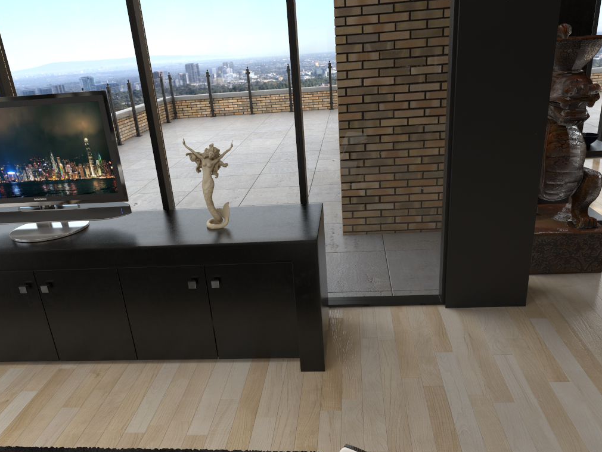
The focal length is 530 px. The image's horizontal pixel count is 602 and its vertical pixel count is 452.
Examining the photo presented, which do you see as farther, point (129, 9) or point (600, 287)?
point (600, 287)

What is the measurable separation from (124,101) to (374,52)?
4.77 ft

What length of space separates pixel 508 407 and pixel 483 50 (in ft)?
5.86

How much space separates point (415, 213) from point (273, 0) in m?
1.43

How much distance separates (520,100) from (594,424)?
166 cm

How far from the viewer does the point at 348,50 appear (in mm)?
2962

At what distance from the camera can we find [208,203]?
2.72 metres

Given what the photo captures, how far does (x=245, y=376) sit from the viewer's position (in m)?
2.72

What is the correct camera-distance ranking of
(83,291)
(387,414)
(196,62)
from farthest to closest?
(196,62) > (83,291) > (387,414)

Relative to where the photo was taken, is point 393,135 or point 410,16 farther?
point 393,135

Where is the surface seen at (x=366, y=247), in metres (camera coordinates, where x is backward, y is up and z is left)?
(-3.32, -0.14, -0.41)

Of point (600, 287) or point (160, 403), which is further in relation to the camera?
point (600, 287)

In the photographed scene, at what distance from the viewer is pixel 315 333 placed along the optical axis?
265 cm

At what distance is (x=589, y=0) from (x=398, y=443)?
3551 millimetres

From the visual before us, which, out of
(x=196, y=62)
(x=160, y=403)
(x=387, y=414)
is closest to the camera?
(x=387, y=414)

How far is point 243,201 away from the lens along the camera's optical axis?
3.29 m

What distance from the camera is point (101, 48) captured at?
3068mm

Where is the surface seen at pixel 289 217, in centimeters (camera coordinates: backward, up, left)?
(-284, 4, 6)

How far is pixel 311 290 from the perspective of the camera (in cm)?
257

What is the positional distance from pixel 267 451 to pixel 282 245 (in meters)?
0.93

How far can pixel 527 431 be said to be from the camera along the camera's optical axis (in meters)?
2.19

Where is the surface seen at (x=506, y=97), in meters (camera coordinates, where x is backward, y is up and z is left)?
(-2.87, 0.68, -1.09)

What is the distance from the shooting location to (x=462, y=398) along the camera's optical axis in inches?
95.7
